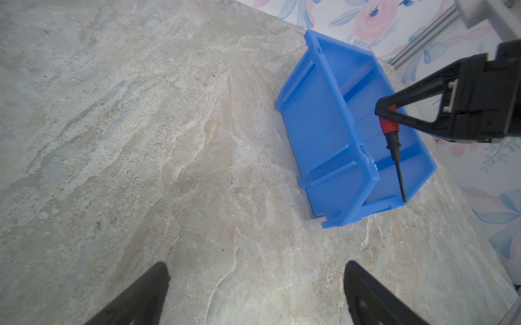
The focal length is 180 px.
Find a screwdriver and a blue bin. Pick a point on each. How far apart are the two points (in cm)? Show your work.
Screwdriver: at (389, 126), depth ≈ 22.5 cm
Blue bin: at (340, 191), depth ≈ 21.5 cm
Offset in the image plane ≈ 9.8 cm
Depth offset = 22.5 - 21.5 = 1.0 cm
Total distance = √(offset in the image plane² + depth offset²) = √(9.8² + 1.0²) = 9.9 cm
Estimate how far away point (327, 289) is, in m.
0.235
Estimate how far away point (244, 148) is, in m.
0.262
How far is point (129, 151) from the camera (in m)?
0.198
